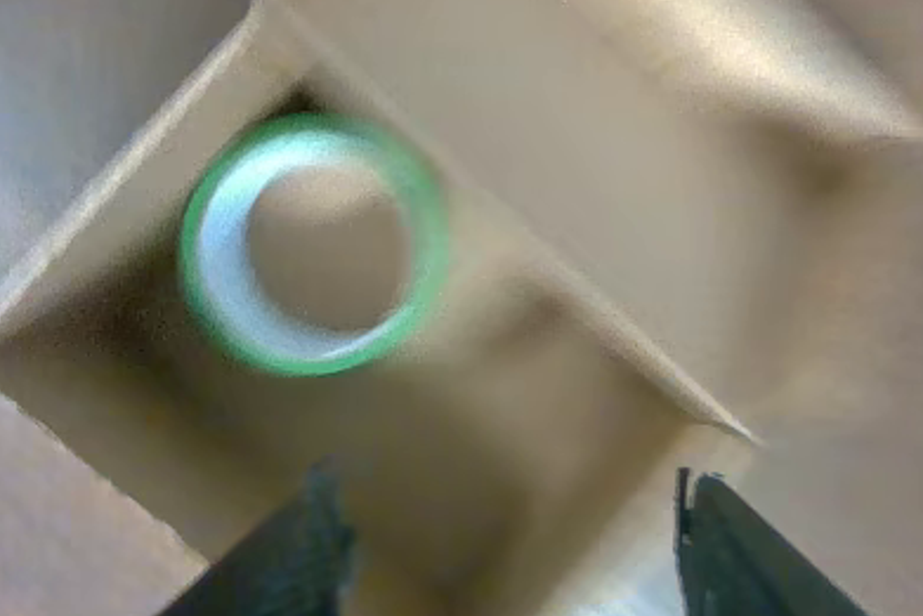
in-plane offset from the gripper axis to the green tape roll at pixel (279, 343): 9 centimetres to the left and 9 centimetres down.
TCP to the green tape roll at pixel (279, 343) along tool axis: 18 centimetres.
